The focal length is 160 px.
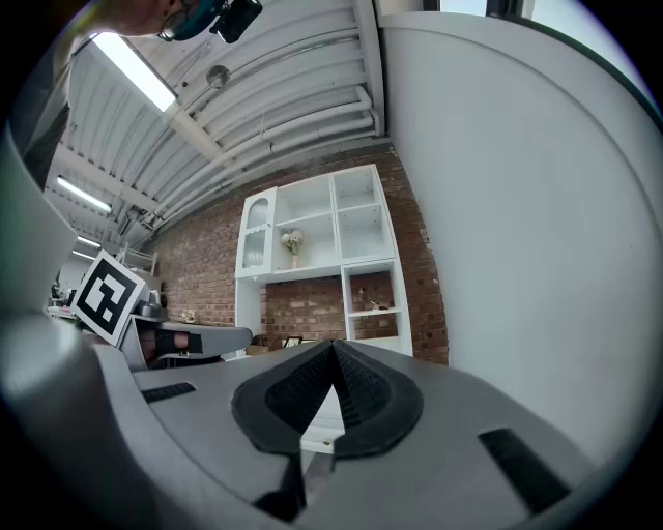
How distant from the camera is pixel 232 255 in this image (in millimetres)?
1453

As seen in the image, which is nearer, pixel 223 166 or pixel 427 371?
pixel 427 371

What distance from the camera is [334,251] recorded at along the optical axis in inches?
42.70

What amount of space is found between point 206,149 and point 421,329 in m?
2.749

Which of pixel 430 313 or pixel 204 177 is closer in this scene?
pixel 430 313

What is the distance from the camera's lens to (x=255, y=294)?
1.086 m

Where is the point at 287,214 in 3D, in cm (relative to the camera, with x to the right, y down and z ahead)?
(-35.2, -37.8, 117.1)

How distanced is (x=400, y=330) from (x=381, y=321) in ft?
0.688

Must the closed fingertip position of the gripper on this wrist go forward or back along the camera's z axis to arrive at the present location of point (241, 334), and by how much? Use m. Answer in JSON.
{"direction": "forward", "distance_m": 0.043}

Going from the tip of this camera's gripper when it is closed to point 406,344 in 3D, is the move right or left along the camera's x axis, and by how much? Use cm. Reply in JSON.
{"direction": "right", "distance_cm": 34.9}

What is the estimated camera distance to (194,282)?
1545 millimetres

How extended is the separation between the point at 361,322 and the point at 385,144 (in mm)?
1717

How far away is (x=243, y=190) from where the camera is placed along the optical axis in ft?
5.601

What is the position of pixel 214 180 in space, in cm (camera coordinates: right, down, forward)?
(-145.3, -102.0, 153.2)

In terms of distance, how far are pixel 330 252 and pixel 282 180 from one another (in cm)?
109.2

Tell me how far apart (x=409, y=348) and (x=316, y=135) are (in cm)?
177.1

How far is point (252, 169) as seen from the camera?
1543 mm

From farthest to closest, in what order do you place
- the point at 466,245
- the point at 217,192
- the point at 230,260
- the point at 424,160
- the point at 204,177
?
the point at 217,192 → the point at 204,177 → the point at 230,260 → the point at 424,160 → the point at 466,245

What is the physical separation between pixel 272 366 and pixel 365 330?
1015 millimetres

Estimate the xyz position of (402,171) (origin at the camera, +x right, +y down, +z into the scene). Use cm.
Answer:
(62.9, -82.3, 121.6)

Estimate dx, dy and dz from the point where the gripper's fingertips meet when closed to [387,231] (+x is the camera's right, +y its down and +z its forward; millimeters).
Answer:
(306, -223, 699)

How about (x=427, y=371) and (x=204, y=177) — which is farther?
(x=204, y=177)

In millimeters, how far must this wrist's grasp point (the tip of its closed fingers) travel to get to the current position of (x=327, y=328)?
1010

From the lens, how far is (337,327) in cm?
101.8

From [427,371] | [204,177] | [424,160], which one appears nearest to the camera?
[427,371]

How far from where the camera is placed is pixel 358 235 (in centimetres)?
107.8

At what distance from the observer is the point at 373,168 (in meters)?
0.927
